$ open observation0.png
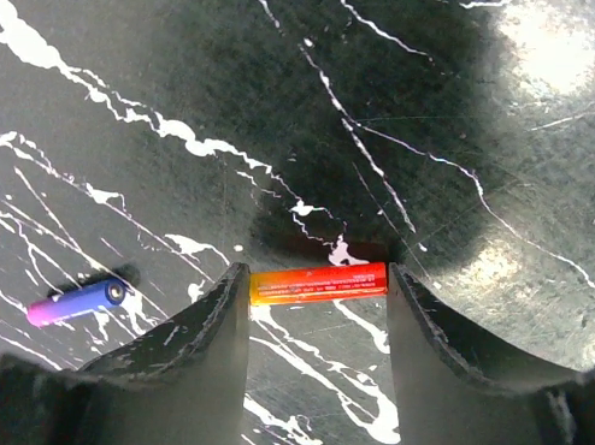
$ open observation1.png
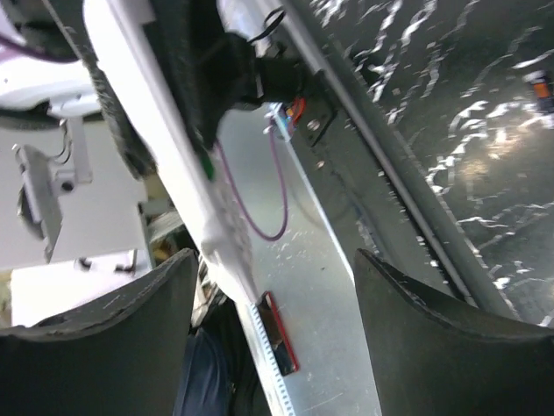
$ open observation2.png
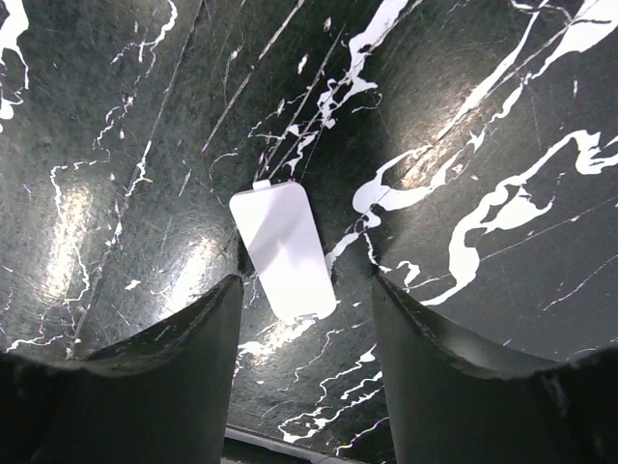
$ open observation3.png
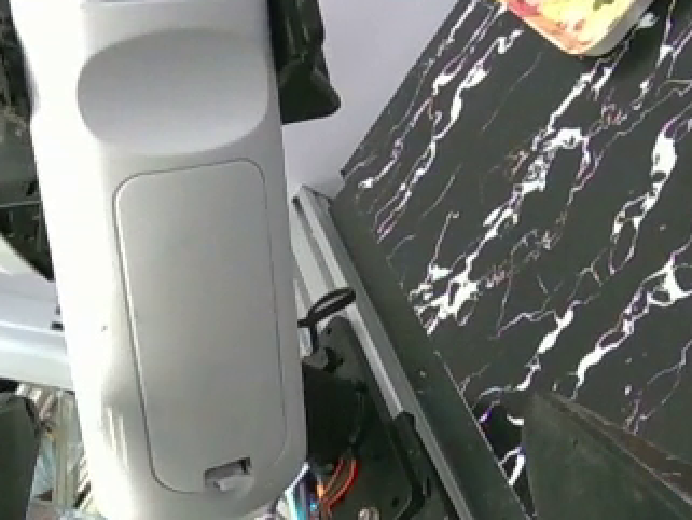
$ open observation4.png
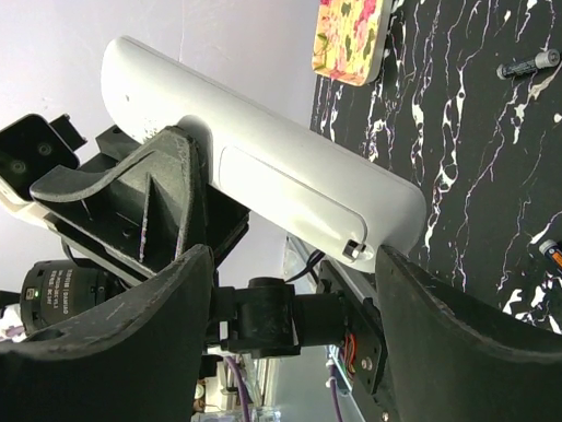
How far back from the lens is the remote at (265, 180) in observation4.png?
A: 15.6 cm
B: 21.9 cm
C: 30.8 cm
A
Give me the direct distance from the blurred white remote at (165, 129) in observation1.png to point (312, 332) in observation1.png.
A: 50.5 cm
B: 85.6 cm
A
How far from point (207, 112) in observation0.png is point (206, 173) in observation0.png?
2.0 cm
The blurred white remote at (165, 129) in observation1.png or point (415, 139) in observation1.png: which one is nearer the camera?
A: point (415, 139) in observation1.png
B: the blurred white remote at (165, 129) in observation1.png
B
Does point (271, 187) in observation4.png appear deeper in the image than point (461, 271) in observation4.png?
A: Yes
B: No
B
